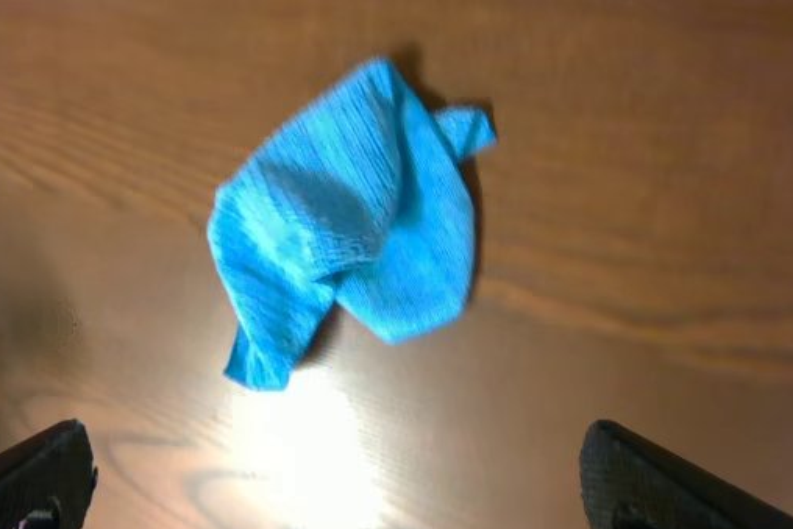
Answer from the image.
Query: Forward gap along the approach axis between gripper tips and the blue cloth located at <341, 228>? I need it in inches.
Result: 8.9
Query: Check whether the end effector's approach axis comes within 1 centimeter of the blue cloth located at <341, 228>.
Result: No.
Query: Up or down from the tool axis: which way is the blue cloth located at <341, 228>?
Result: down
